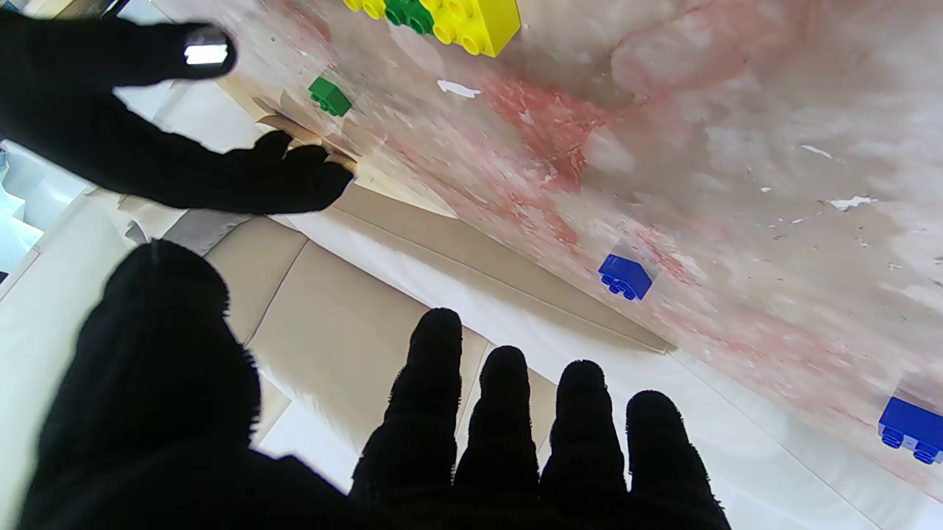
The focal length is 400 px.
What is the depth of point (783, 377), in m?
0.33
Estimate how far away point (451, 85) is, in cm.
25.1
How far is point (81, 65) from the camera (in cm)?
14.0
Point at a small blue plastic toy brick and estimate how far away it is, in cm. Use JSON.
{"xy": [627, 278], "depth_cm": 31.7}
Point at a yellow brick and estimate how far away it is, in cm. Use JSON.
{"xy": [476, 23], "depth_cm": 15.3}
